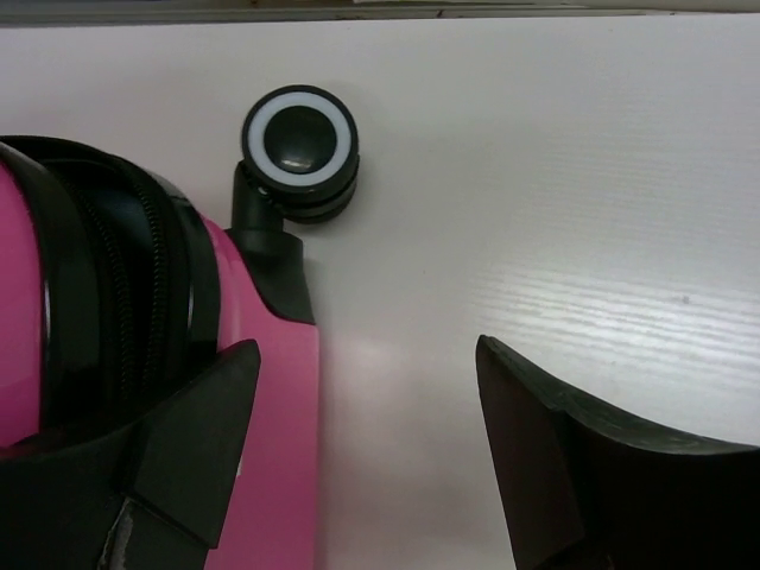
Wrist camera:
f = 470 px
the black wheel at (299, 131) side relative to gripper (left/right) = Left.
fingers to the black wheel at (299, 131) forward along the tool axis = 11.3 cm.
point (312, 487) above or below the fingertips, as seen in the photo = Below.
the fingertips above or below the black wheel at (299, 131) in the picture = Below.
